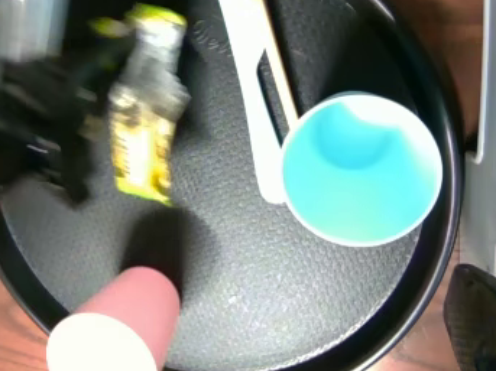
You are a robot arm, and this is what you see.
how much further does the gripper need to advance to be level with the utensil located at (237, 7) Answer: About 23.4 cm along the axis.
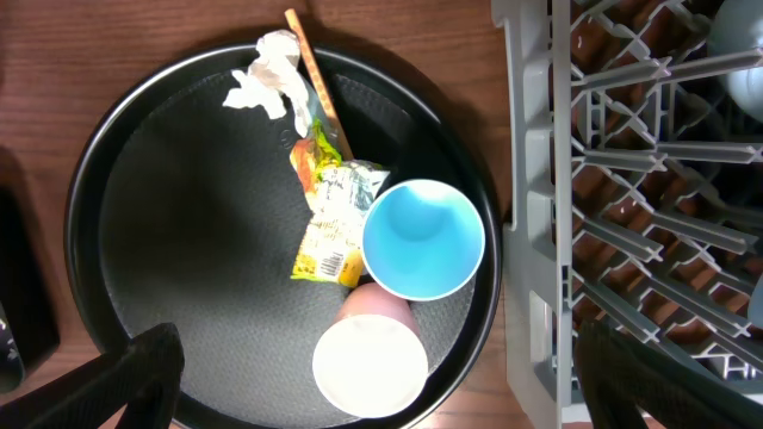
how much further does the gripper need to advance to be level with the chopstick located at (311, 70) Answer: About 22.2 cm along the axis.
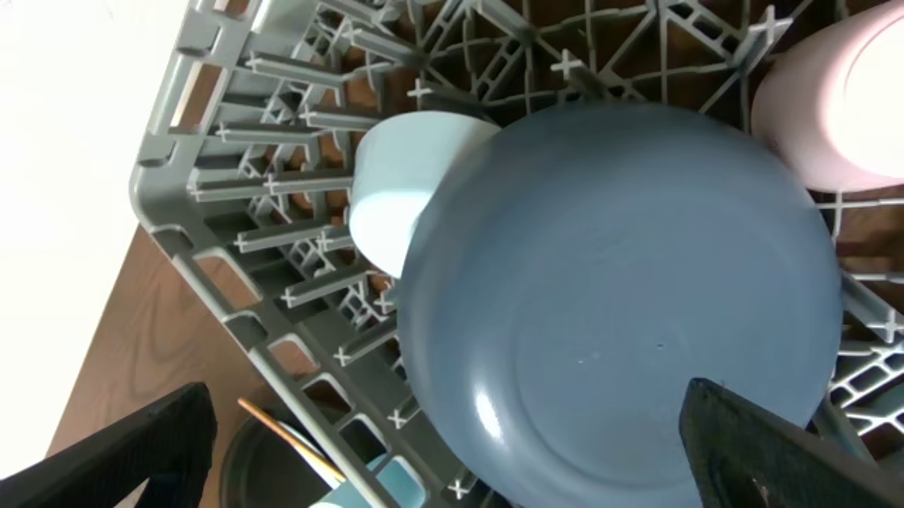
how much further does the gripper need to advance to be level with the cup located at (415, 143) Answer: About 14.8 cm along the axis.
